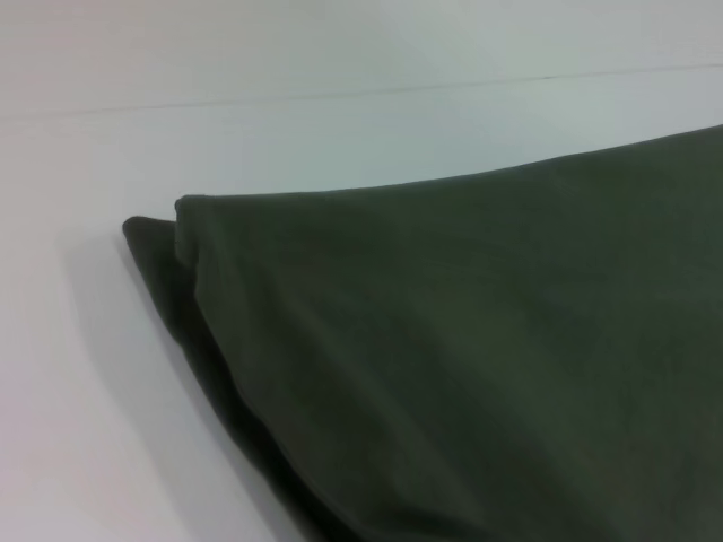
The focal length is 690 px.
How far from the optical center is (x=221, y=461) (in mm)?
235

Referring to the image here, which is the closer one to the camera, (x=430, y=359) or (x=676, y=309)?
(x=430, y=359)

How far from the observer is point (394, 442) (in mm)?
247

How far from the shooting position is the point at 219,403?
0.822 ft

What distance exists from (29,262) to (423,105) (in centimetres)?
26.7

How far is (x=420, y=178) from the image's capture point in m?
0.384

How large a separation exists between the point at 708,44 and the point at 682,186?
13.24 inches

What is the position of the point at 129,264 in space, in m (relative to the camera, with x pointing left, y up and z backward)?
(0.092, 0.004, -0.284)

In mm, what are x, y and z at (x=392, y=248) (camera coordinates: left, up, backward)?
(-19, 13, -327)

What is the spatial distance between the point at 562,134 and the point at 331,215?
21.3cm

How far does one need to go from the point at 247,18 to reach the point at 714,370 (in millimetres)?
356

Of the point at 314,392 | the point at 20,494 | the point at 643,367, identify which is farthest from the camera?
the point at 643,367

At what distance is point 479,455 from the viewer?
25.7 cm

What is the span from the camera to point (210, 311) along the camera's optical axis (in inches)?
10.80

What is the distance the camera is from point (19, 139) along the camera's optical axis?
12.63 inches

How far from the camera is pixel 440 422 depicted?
26.1cm

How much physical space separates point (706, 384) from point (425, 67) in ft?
0.922

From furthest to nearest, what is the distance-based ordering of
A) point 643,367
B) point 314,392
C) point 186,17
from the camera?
point 186,17, point 643,367, point 314,392

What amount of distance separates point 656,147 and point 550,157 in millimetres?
95

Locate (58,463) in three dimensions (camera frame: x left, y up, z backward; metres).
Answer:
(0.093, -0.060, -0.219)

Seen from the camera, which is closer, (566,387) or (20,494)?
(20,494)

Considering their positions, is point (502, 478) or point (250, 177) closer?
point (502, 478)

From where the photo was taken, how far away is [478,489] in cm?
24.9
